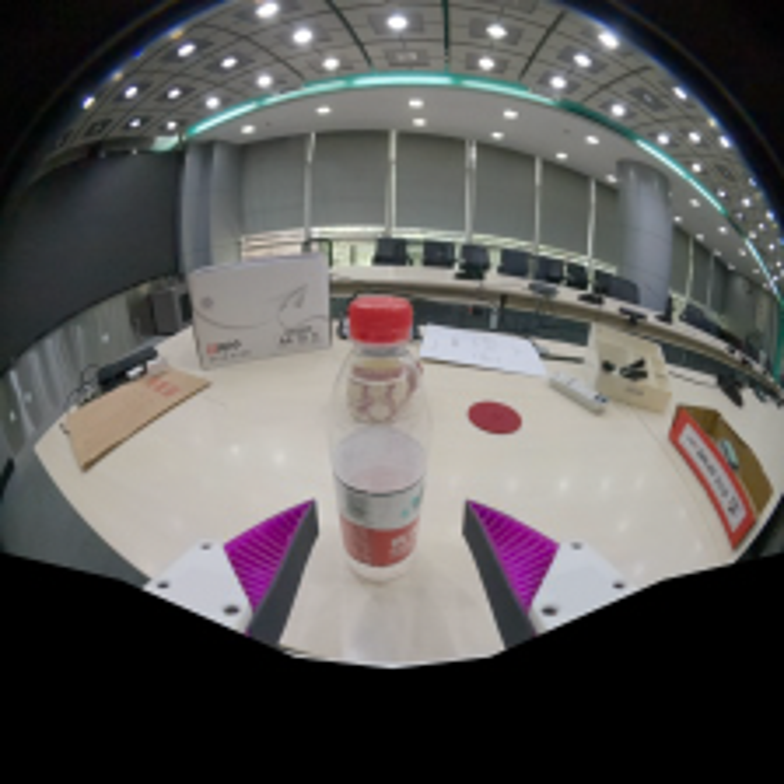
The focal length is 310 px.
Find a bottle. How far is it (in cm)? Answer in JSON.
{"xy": [379, 421], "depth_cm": 15.7}
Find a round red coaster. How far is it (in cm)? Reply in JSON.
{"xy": [491, 418], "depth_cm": 46.7}
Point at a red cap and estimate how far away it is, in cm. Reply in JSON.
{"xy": [372, 320], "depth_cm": 14.2}
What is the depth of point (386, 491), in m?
0.173
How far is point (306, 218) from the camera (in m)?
4.398
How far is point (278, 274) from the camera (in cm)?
57.7
